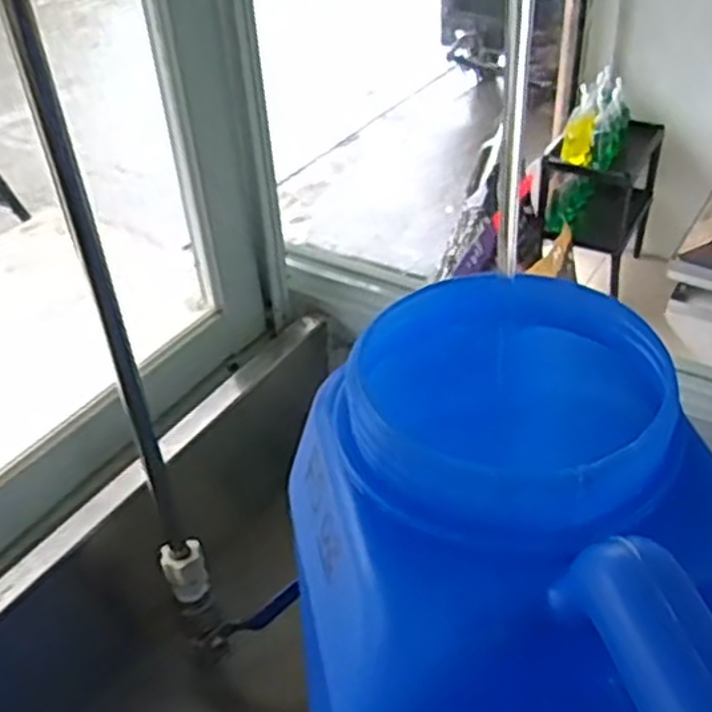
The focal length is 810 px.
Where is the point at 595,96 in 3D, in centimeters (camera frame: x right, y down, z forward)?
(63.3, -67.7, 208.8)

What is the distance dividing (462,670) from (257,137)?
0.542 m

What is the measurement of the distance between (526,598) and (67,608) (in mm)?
503

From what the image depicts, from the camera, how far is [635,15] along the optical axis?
2.100m

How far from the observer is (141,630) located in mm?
692

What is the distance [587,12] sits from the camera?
216.6 cm

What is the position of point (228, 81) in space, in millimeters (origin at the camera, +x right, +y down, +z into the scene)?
(-91, -208, 672)

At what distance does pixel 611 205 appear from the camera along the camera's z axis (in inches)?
86.85

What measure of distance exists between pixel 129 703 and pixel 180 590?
0.121 metres

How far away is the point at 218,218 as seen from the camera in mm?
707

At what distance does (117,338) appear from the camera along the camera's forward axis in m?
0.478

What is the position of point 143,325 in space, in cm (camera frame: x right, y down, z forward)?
(-19.7, -2.6, 84.7)

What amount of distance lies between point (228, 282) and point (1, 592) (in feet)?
0.988

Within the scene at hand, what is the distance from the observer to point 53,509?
2.074 ft

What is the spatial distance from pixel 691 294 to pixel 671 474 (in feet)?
4.107

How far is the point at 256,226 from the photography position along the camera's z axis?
736mm

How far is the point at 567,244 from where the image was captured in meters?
1.930

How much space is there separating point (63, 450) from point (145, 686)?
19.7 centimetres
